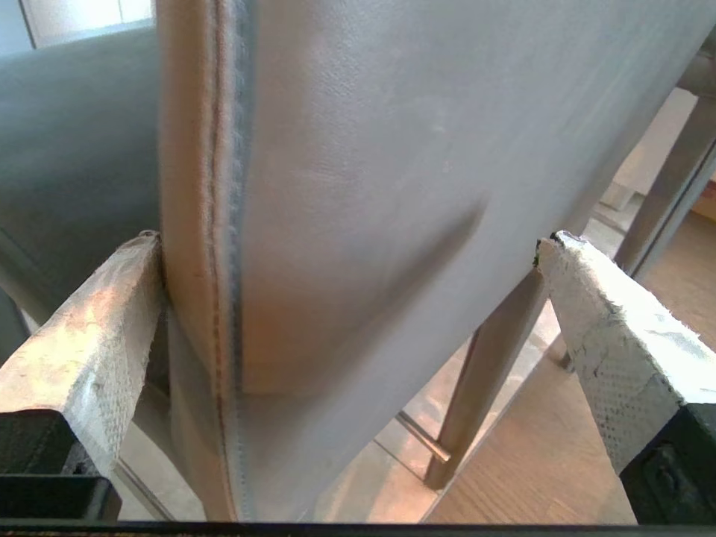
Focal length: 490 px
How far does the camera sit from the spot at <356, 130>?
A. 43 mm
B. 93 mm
B. 93 mm
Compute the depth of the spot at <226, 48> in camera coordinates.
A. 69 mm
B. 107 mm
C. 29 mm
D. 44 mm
A. 69 mm
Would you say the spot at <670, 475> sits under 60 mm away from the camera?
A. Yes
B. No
B. No
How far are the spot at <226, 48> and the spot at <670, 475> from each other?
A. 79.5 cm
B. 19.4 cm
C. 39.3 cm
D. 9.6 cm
D. 9.6 cm
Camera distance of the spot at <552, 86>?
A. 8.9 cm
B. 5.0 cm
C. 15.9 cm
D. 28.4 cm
C. 15.9 cm
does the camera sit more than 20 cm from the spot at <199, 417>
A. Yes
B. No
B. No
